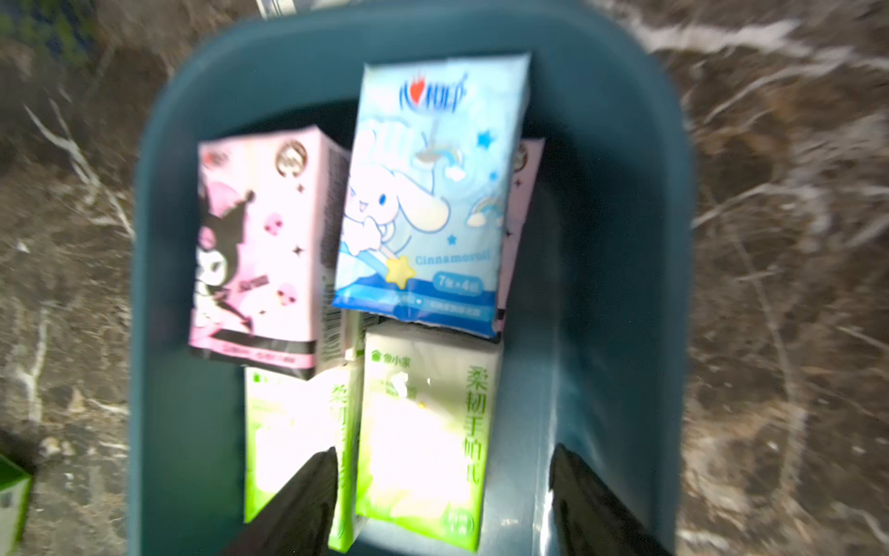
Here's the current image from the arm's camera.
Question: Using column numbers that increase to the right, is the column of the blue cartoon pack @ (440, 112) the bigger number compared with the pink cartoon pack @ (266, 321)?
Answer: Yes.

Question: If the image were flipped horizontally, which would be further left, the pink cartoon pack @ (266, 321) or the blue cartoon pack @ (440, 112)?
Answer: The blue cartoon pack.

